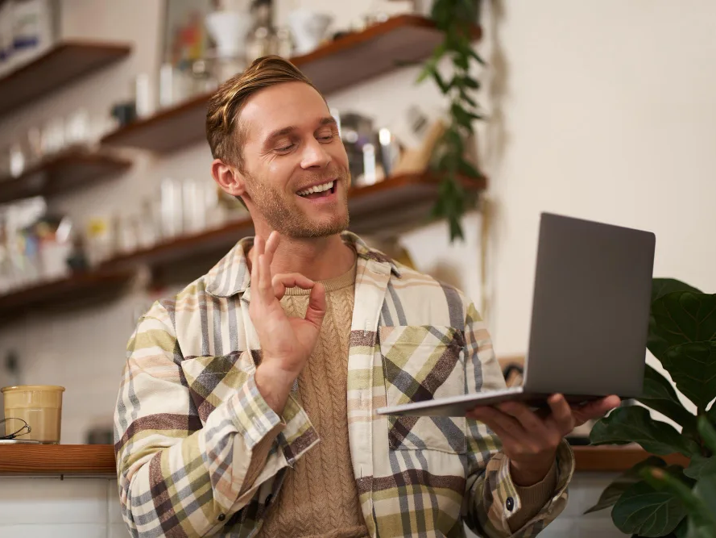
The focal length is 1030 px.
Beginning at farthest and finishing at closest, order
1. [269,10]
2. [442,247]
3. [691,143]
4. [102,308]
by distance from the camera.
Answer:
[102,308]
[269,10]
[442,247]
[691,143]

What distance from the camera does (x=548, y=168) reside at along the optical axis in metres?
2.94

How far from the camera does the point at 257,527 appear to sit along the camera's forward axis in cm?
175

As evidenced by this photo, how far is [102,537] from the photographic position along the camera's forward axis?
6.20ft

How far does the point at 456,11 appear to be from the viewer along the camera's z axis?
3103mm

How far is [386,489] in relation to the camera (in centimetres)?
179

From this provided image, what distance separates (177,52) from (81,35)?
1.03 m

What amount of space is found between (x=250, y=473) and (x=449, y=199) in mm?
1487

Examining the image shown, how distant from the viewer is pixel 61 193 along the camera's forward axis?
505 centimetres

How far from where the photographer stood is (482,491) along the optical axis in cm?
187

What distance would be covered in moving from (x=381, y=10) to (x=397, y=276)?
1507 mm

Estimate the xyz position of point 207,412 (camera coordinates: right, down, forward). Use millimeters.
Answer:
(-259, 247, 1780)

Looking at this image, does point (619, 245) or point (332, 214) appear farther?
point (332, 214)

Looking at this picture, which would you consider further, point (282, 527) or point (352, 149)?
point (352, 149)

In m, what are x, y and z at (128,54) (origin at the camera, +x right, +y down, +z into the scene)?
(-1.03, -0.96, 4.63)

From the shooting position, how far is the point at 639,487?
192cm

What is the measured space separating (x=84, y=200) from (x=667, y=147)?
3.05m

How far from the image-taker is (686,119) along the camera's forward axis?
101 inches

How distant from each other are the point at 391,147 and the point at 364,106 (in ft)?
1.11

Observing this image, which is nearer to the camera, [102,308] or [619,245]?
[619,245]

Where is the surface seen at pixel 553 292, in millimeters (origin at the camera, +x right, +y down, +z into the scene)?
(268, 32, 1420)

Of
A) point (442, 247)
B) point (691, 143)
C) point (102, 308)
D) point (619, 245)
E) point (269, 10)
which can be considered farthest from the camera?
point (102, 308)

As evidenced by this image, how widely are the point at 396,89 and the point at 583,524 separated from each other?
163 cm
